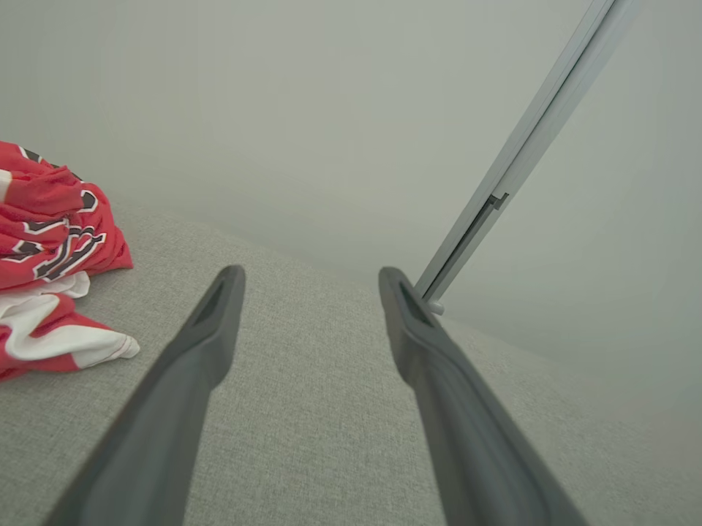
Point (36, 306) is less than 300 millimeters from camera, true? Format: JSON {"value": true}
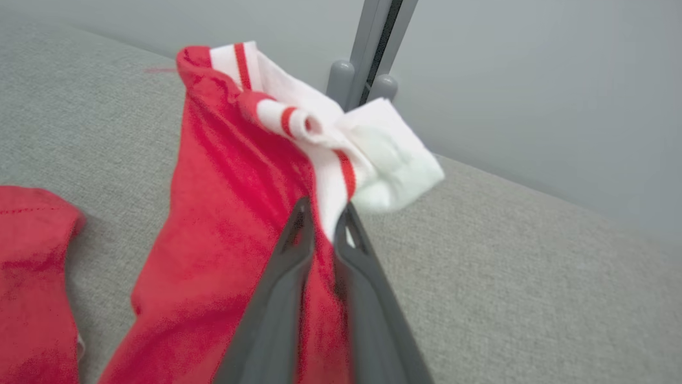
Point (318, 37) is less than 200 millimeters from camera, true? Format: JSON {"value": false}
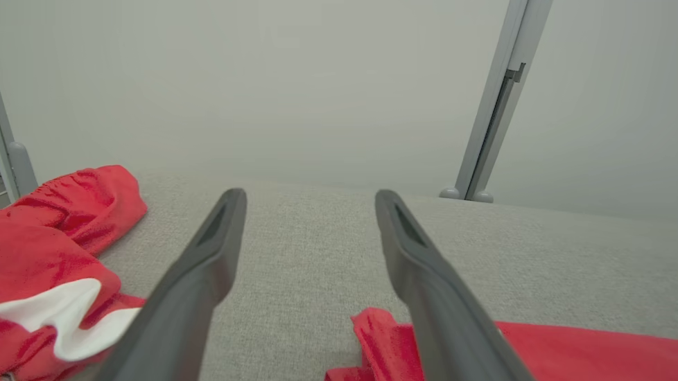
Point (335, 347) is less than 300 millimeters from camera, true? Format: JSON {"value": true}
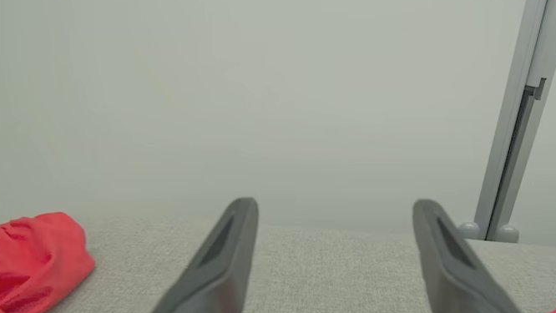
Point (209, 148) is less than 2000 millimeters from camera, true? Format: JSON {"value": true}
